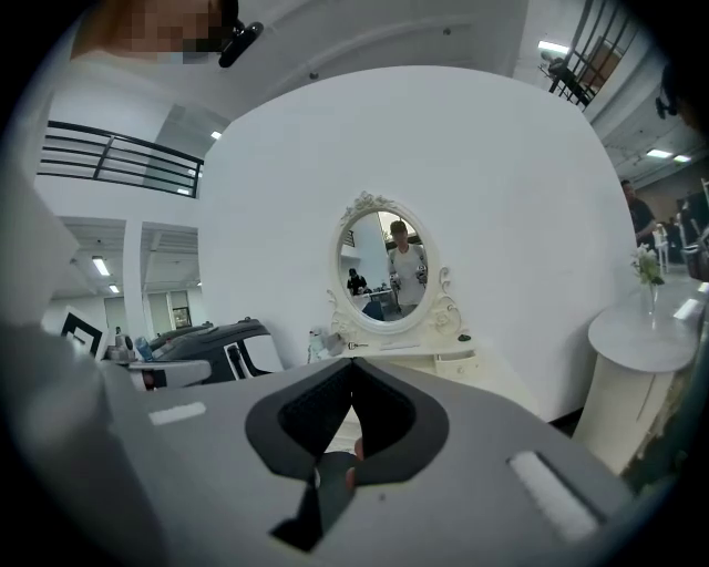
which is nearer, the spot at (358, 161) or the spot at (254, 271)
The spot at (358, 161).
the camera and the spot at (212, 184) more than 30 inches apart? (yes/no)
Yes.
Can you tell me which is farther away, the spot at (215, 279) or the spot at (381, 274)?
The spot at (215, 279).
distance from the spot at (420, 147) to the spot at (466, 192)? A rough figure will do. Write numbers in words.
Thirteen inches.
How far is the spot at (358, 161) located from the spot at (381, 274)? A rough figure will do. Write numbers in words.
Twenty-five inches.
How far is the spot at (254, 271) to the spot at (212, 184)? A rough figure will do. Write numbers in words.
Sixty-one inches.
depth of the spot at (466, 192)
A rough figure will do. Write numbers in words.
Twenty-five inches.
What's the range from the camera to the spot at (420, 147)? A rough figure will do. Write numbers in words.
Twenty-seven inches.
